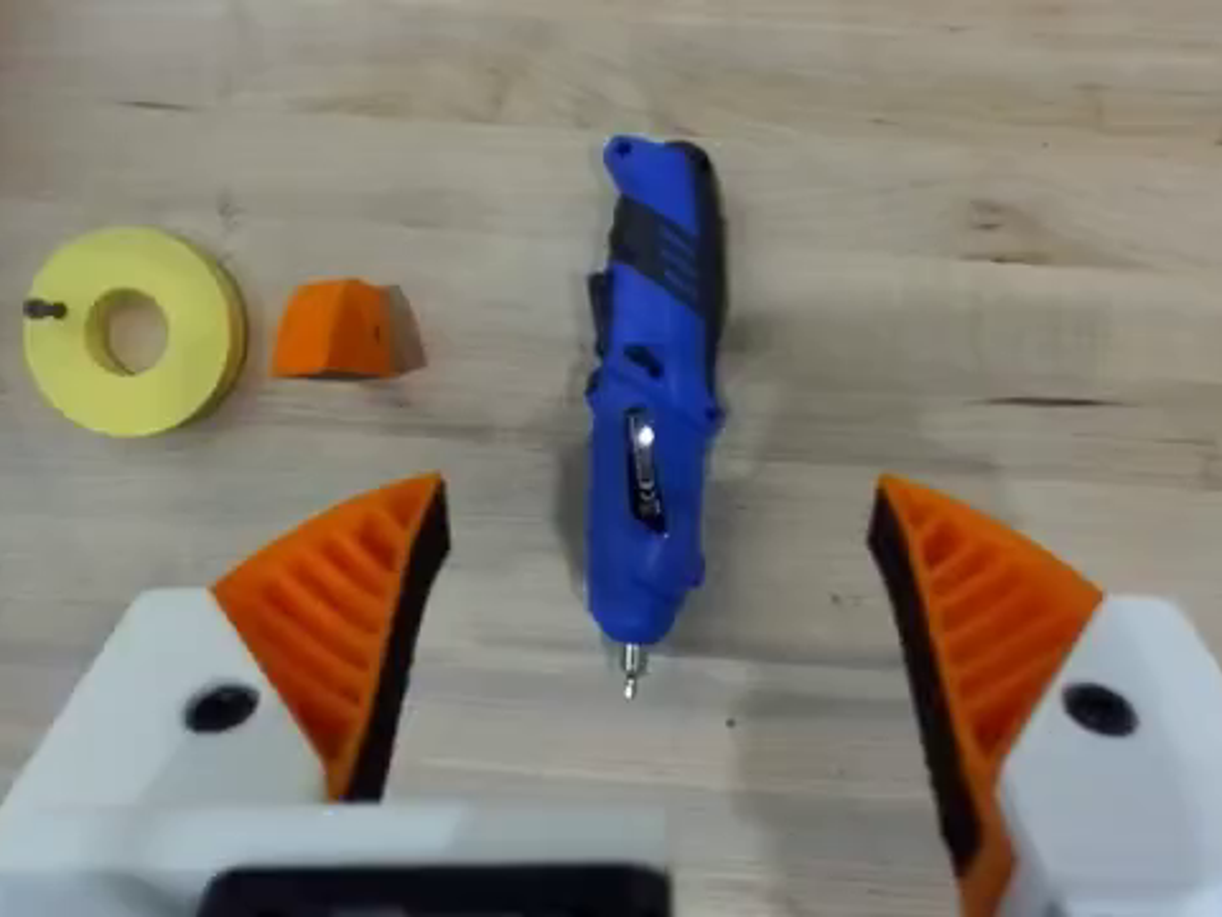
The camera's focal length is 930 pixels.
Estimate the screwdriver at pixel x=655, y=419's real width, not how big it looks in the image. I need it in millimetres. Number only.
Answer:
54
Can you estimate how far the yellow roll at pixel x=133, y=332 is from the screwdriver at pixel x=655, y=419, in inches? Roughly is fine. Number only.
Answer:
9
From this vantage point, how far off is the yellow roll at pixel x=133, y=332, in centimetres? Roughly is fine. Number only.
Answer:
41
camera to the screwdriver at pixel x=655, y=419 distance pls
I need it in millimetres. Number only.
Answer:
372
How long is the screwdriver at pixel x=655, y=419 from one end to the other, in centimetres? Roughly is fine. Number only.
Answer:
20
